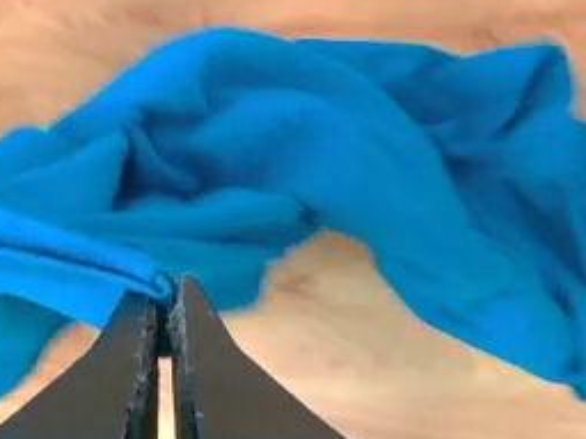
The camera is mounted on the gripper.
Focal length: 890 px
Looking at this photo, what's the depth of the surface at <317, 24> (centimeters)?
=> 57.1
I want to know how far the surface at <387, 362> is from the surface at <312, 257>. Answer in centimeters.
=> 7.6
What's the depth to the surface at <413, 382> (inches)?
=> 20.4
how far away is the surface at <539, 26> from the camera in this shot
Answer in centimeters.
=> 53.0
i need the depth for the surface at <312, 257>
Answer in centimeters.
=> 54.6
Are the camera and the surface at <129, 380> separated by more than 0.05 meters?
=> Yes
